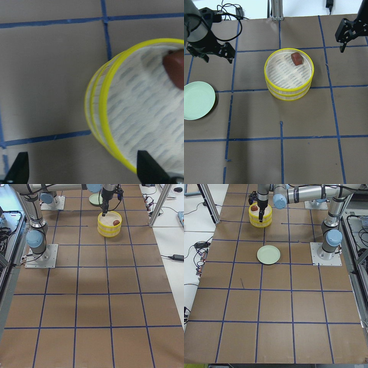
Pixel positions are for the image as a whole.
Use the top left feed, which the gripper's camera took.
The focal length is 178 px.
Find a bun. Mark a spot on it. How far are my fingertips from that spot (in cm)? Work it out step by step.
Where the fingertips would meet: pixel (81, 156), depth ≈ 16.0 cm
Bun: pixel (178, 69), depth ≈ 33.1 cm
Ahead = object depth − fingertip depth = 33.1 − 16.0 = 17.1 cm
Right of the fingertips ≈ 19.5 cm
Down from the fingertips ≈ -10.1 cm
Straight-line distance = √(ahead² + right² + down²) = √(17.1² + 19.5² + (-10.1)²) = 27.8 cm
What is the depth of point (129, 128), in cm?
35.9
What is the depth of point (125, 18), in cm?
39.3
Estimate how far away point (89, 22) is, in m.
0.390
